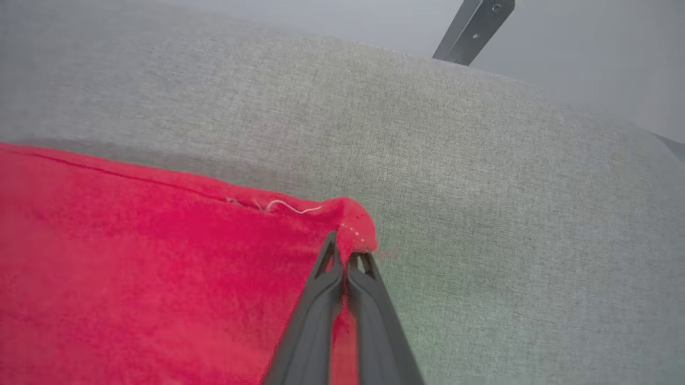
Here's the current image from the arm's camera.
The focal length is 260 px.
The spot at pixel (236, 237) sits 135 millimetres from the camera.
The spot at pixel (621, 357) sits 160 millimetres from the camera.
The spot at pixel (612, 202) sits 188 millimetres from the camera.
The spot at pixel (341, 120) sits 174 millimetres from the camera.
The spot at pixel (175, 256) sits 129 millimetres from the camera.
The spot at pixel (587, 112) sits 210 millimetres from the camera.
